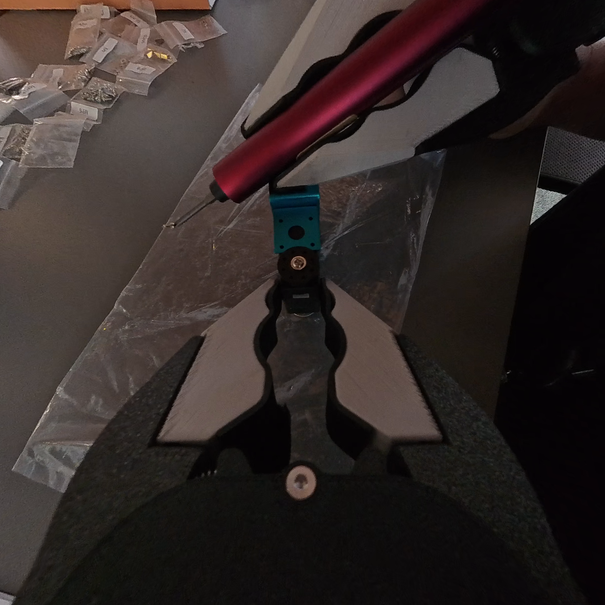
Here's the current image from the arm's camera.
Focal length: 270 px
**Point (325, 349) is how far from the camera (inches)?**
The camera is 6.4 inches from point (325, 349).

**how far is point (325, 349) from point (393, 282) in real life
In inches, please.**
Straight line: 2.5 inches.

**Which of these is closer to the viewer: point (393, 282) or point (413, 182)?**
Point (393, 282) is closest.

**Point (526, 299) is further than point (312, 231) by how much (inches)?**
Estimated 1.5 inches.

**how far away is point (240, 511) from the camera in this shot
In inches, please.**
About 1.9 inches.

**Would you say point (152, 358) lies more than 5 inches from where the camera is? (Y/N)**
Y

**How far is point (152, 358) away from point (526, 299) (inches)?**
My estimate is 9.4 inches.

**Distance, point (240, 511) to point (413, 182) (inches)?**
It comes to 8.7 inches.

